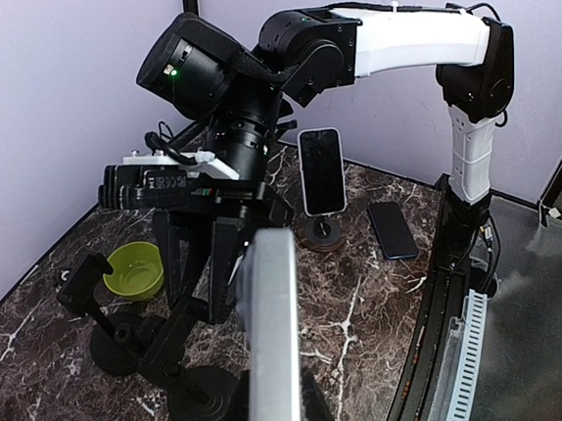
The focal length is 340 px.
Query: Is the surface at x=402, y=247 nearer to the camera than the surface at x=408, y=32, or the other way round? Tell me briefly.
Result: The surface at x=408, y=32 is closer.
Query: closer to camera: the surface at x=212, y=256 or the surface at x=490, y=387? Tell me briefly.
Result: The surface at x=212, y=256 sits closer.
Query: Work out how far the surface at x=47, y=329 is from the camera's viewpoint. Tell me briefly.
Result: I'd say 47.5 cm.
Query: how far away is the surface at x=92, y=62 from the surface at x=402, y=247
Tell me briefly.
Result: approx 74.6 cm
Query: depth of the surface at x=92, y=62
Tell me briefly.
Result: 59.1 cm from the camera.
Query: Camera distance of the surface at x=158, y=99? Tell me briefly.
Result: About 81.9 cm.
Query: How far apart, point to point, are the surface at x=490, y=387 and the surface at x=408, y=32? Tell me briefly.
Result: Somewhere around 51.4 cm.
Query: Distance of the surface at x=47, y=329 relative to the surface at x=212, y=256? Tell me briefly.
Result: Straight line: 48.2 cm.
